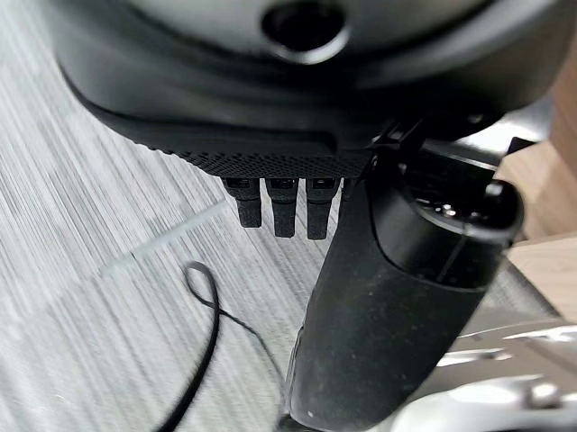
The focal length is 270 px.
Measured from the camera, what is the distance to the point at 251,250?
0.600 m

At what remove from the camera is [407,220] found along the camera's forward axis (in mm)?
64

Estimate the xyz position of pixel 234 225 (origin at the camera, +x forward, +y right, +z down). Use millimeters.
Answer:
(609, -149, -2)

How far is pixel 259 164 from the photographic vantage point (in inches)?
3.04

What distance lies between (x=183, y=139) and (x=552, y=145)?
28.35 inches

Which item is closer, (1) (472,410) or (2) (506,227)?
(2) (506,227)

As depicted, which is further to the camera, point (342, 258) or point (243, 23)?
point (342, 258)

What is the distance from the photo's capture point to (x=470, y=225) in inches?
2.41

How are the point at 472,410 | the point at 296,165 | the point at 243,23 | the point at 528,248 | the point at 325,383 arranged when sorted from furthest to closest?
1. the point at 528,248
2. the point at 472,410
3. the point at 325,383
4. the point at 296,165
5. the point at 243,23

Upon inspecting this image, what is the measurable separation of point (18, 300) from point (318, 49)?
930 mm

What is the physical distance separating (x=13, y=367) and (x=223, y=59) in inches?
37.96

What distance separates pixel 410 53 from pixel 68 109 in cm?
91.9

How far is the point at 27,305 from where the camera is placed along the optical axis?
0.642 m

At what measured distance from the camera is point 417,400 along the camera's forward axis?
15.7cm

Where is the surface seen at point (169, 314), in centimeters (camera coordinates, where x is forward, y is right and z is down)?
(60.6, -29.4, 19.5)

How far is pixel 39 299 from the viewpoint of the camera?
640 mm

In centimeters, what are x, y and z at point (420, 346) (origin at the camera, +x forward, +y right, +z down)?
(8.3, 3.6, 3.6)

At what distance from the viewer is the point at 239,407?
0.578 metres

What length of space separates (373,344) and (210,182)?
1.974 feet

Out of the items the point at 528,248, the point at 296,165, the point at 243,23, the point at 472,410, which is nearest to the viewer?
the point at 243,23

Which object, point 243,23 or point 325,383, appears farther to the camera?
point 325,383

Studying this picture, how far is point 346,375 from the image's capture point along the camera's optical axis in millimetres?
100

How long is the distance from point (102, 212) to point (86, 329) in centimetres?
27.0
